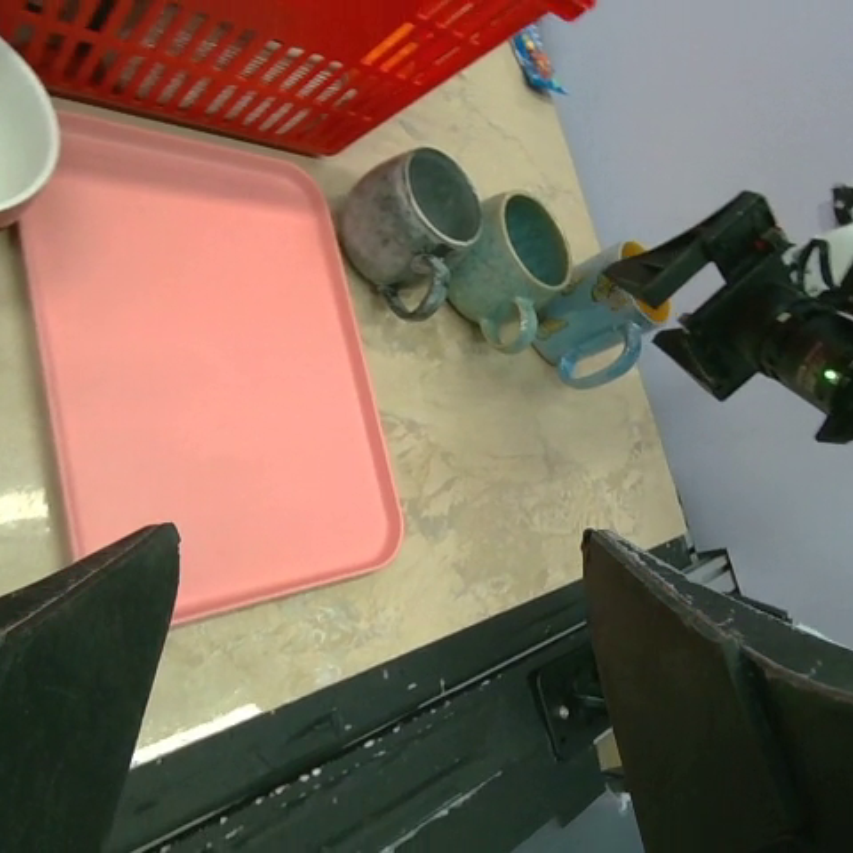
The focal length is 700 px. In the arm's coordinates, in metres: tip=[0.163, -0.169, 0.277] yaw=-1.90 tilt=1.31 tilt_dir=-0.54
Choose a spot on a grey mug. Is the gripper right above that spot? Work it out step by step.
Grey mug: pixel (411, 214)
Spot straight below the gripper: (53, 642)
Error right in the picture: about 0.155 m
Error up in the picture: about 0.291 m
Picture right, in the arm's axes = (cos(yaw), sin(yaw)) = (cos(-1.90), sin(-1.90)) = (-0.323, -0.946)
Picture up, in the arm's axes = (-sin(yaw), cos(yaw)) = (0.946, -0.323)
Move = error right * picture right + error up * picture up = 0.155 * (-0.323, -0.946) + 0.291 * (0.946, -0.323) = (0.225, -0.241) m
New position = tip + move = (0.163, -0.169) + (0.225, -0.241) = (0.388, -0.410) m
Length of the move = sqrt(0.225^2 + (-0.241)^2) = 0.330 m
Lined up (within 0.02 m)? 0.330 >= 0.02, so no
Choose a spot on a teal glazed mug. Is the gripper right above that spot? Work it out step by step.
Teal glazed mug: pixel (518, 265)
Spot straight below the gripper: (53, 642)
Error right in the picture: about 0.265 m
Error up in the picture: about 0.299 m
Picture right, in the arm's axes = (cos(yaw), sin(yaw)) = (cos(-1.90), sin(-1.90)) = (-0.323, -0.946)
Picture up, in the arm's axes = (-sin(yaw), cos(yaw)) = (0.946, -0.323)
Move = error right * picture right + error up * picture up = 0.265 * (-0.323, -0.946) + 0.299 * (0.946, -0.323) = (0.197, -0.347) m
New position = tip + move = (0.163, -0.169) + (0.197, -0.347) = (0.360, -0.516) m
Length of the move = sqrt(0.197^2 + (-0.347)^2) = 0.399 m
Lined up (within 0.02 m)? 0.399 >= 0.02, so no
